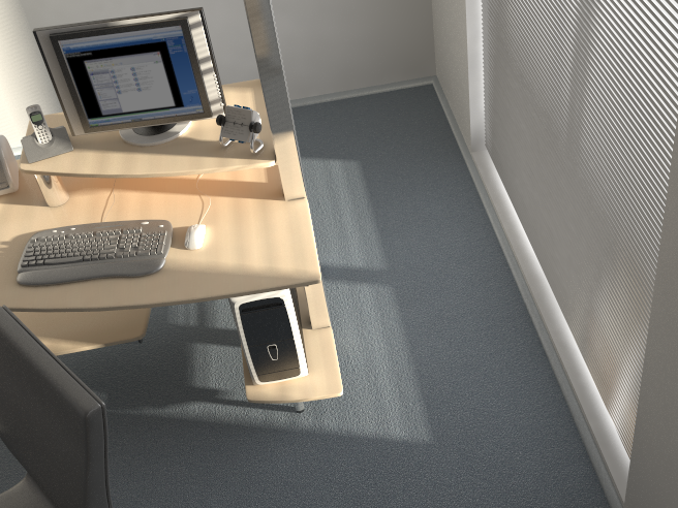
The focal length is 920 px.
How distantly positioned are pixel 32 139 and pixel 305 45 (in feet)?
6.41

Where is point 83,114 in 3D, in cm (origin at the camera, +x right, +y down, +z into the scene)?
(-82, -45, 303)

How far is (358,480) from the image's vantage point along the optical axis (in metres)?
3.01

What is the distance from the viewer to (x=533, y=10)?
3054 millimetres

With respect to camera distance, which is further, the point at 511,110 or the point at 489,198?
the point at 489,198

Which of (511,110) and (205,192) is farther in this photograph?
(511,110)

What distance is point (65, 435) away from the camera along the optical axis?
82.1 inches

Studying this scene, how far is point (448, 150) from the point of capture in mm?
4421

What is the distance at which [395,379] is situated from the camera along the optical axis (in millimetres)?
3331

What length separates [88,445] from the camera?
2014 millimetres

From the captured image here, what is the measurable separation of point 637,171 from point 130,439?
6.50ft

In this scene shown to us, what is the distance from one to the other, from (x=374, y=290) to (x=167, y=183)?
0.99 meters

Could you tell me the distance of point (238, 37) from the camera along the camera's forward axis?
183 inches

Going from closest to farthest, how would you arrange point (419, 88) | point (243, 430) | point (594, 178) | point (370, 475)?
point (594, 178) < point (370, 475) < point (243, 430) < point (419, 88)

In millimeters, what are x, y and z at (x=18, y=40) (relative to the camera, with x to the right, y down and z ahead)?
(-1538, -1022, 4533)

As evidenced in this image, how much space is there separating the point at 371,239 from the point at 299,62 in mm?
1272

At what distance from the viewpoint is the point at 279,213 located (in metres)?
2.97

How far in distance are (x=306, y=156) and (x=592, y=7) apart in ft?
7.36

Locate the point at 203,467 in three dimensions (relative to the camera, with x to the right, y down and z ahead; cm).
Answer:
(-47, 73, 314)

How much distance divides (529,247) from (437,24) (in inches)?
57.1

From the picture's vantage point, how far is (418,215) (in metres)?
4.06

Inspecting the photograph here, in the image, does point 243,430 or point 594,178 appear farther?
point 243,430

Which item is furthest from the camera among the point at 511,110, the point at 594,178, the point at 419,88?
the point at 419,88
